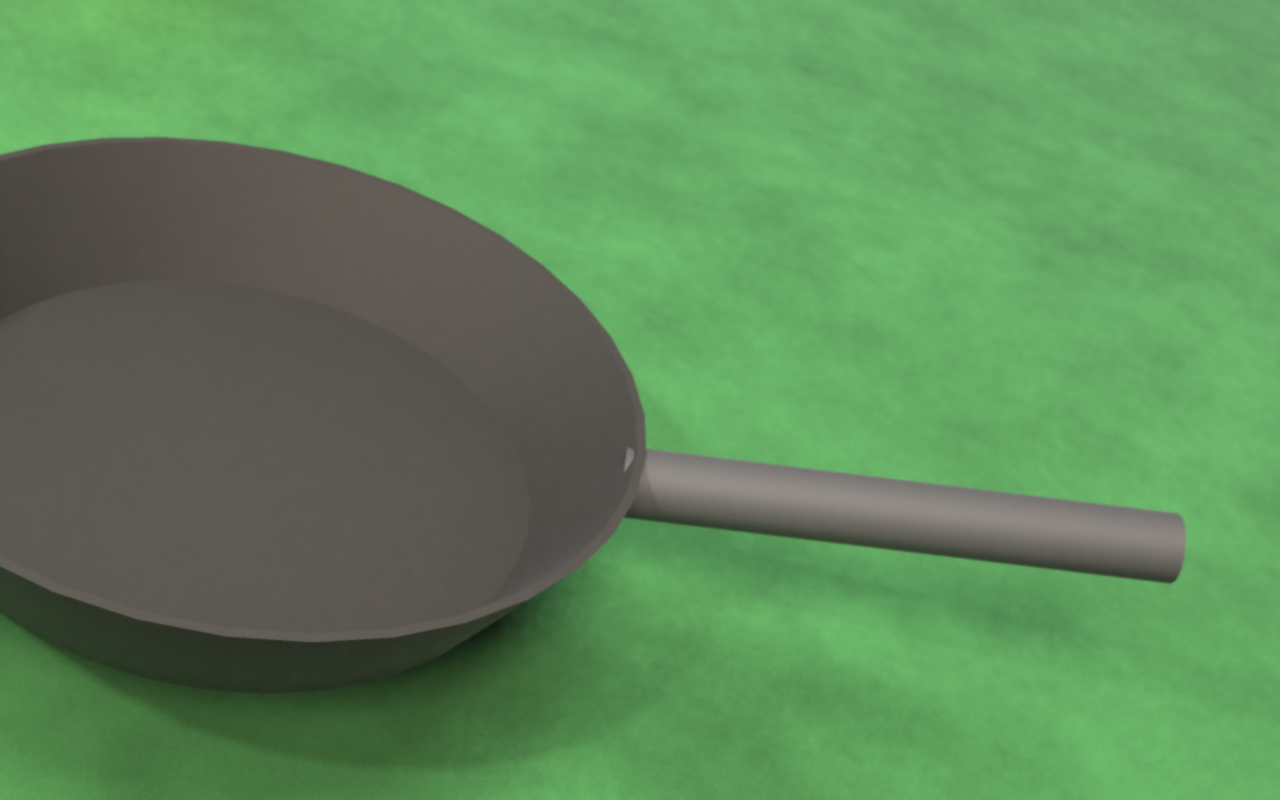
**How far away from the viewer does the pan located at column 359, row 428 sit? I need it in mm. Leave out the unit.**
554

**how far is point column 1000, row 511 from the pan located at column 359, row 428 in real life
I need it in mm. Leave out the unit.**
206

**How far apart, point to point, are point column 738, row 631 and point column 339, row 92? I need it in mm. Leave out the unit.**
335

**which is deeper point column 384, row 331 or point column 339, row 92**
point column 339, row 92

**Estimate the distance between the camera and point column 738, row 631. I need it in mm. Leave out the unit.**
536

**What's the range from the camera to point column 194, row 293? I need it in mm. Leave out the unit.**
587

**I want to know how far point column 236, row 646 is from the camera. I need it in mm. Leave out the unit.**
418

